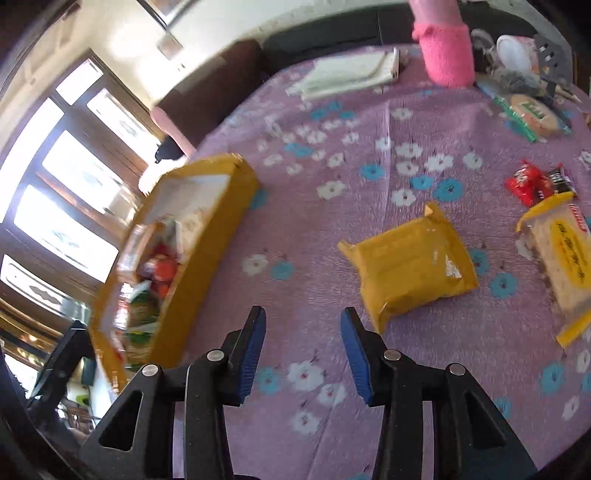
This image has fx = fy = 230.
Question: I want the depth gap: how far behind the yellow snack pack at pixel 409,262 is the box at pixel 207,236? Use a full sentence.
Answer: Relative to the yellow snack pack at pixel 409,262, the box at pixel 207,236 is further back by 9.3 cm.

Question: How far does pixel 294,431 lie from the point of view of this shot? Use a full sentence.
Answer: The distance between the lens and pixel 294,431 is 12.2 cm.

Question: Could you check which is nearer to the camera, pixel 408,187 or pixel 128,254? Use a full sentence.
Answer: Between pixel 408,187 and pixel 128,254, the lens is nearest to pixel 408,187.

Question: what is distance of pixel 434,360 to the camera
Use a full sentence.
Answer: From where the picture was taken, pixel 434,360 is about 10.9 cm away.

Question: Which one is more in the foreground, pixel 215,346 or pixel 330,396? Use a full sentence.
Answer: Of pixel 215,346 and pixel 330,396, the one in front from the camera's view is pixel 330,396.

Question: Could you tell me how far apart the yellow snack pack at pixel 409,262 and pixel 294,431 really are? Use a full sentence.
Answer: From the yellow snack pack at pixel 409,262 to pixel 294,431 it is 13.4 cm.

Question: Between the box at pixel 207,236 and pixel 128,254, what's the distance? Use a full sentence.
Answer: Measured point to point, the box at pixel 207,236 and pixel 128,254 are 16.9 cm apart.

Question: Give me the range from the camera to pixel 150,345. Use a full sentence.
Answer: Pixel 150,345 appears at a camera distance of 16.3 cm.

